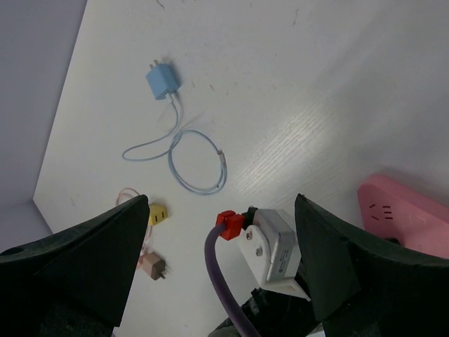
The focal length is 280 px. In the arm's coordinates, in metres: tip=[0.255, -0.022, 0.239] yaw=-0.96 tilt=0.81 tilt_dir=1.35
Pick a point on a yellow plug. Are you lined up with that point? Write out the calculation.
Yellow plug: at (158, 210)
Where the gripper would land, going straight down: (339, 134)
Error right in the image ≈ -0.312 m
Error up in the image ≈ -0.179 m
Image right, in the arm's axes = (cos(yaw), sin(yaw)) = (cos(-0.96), sin(-0.96)) = (0.574, -0.819)
Image up, in the arm's axes = (-sin(yaw), cos(yaw)) = (0.819, 0.574)
Move = error right × image right + error up × image up = -0.312 × (0.574, -0.819) + (-0.179) × (0.819, 0.574) = (-0.326, 0.153) m
Target = tip + move = (0.255, -0.022) + (-0.326, 0.153) = (-0.071, 0.131) m
Distance to move = √((-0.326)² + 0.153²) = 0.360 m
Lined up (within 0.02 m)? 0.360 ≥ 0.02, so no
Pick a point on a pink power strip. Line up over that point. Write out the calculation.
Pink power strip: at (396, 212)
Where the gripper would land, going straight down: (339, 134)
Error right in the image ≈ 0.074 m
Error up in the image ≈ -0.067 m
Image right, in the arm's axes = (cos(yaw), sin(yaw)) = (cos(-0.96), sin(-0.96)) = (0.574, -0.819)
Image up, in the arm's axes = (-sin(yaw), cos(yaw)) = (0.819, 0.574)
Move = error right × image right + error up × image up = 0.074 × (0.574, -0.819) + (-0.067) × (0.819, 0.574) = (-0.012, -0.099) m
Target = tip + move = (0.255, -0.022) + (-0.012, -0.099) = (0.243, -0.121) m
Distance to move = √((-0.012)² + (-0.099)²) = 0.100 m
Lined up to begin with (within 0.02 m)? 0.100 ≥ 0.02, so no
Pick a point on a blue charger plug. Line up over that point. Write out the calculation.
Blue charger plug: at (161, 78)
Where the gripper would land, going straight down: (339, 134)
Error right in the image ≈ -0.266 m
Error up in the image ≈ 0.064 m
Image right, in the arm's axes = (cos(yaw), sin(yaw)) = (cos(-0.96), sin(-0.96)) = (0.574, -0.819)
Image up, in the arm's axes = (-sin(yaw), cos(yaw)) = (0.819, 0.574)
Move = error right × image right + error up × image up = -0.266 × (0.574, -0.819) + 0.064 × (0.819, 0.574) = (-0.100, 0.255) m
Target = tip + move = (0.255, -0.022) + (-0.100, 0.255) = (0.155, 0.233) m
Distance to move = √((-0.100)² + 0.255²) = 0.274 m
Lined up to begin with (within 0.02 m)? 0.274 ≥ 0.02, so no
